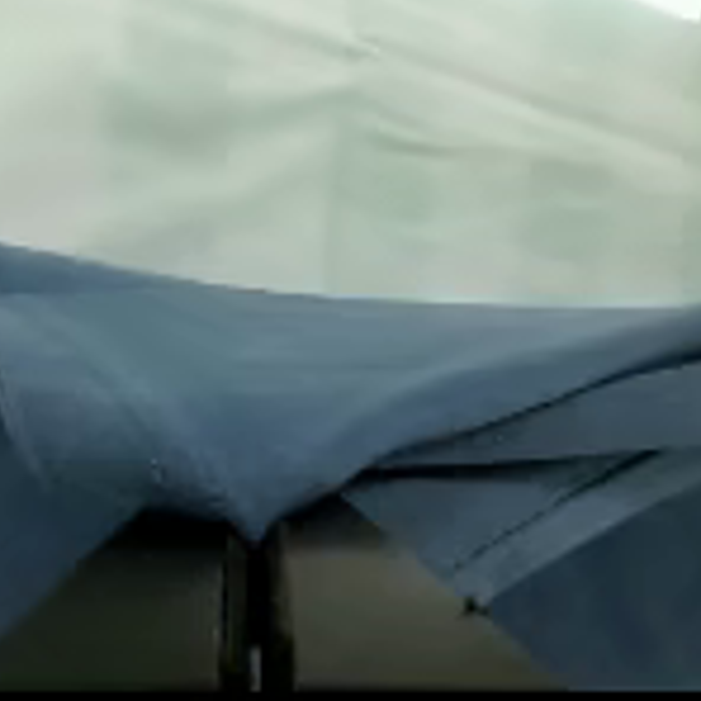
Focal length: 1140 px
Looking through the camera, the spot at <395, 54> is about 0.368 m away.
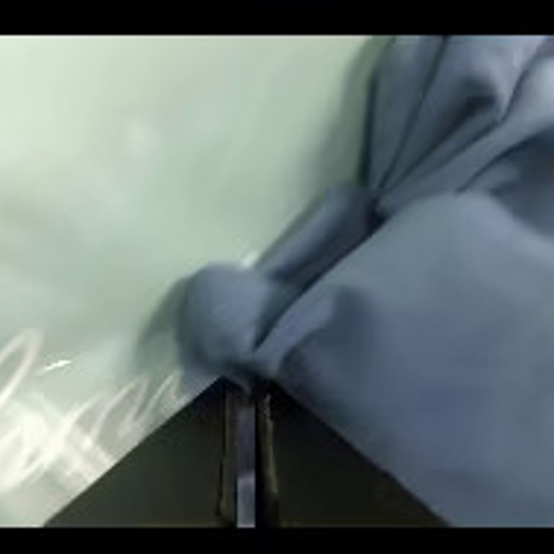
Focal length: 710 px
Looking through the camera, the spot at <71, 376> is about 0.157 m away.
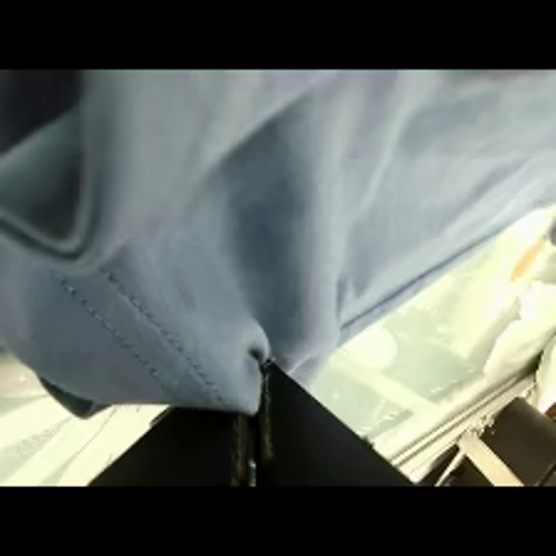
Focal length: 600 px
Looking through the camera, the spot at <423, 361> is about 0.370 m away.
